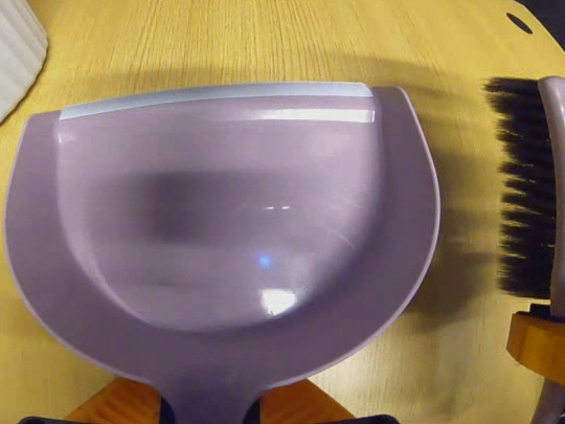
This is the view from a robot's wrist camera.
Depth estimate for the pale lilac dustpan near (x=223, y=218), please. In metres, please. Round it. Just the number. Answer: 0.13
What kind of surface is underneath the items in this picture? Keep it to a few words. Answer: A yellowish wood-grain tabletop
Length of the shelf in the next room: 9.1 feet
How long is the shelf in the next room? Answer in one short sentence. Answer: The shelf in the next room is 9.1 feet long.
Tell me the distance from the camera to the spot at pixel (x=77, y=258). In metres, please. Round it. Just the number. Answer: 0.11
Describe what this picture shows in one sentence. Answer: A gripper with orange fingers holds a pale purple dustpan above a light wooden surface, while a dark-bristled brush is held at the right edge.
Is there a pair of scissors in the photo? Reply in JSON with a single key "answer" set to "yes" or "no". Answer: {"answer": "no"}
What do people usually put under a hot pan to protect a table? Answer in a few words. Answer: A trivet or heatproof mat
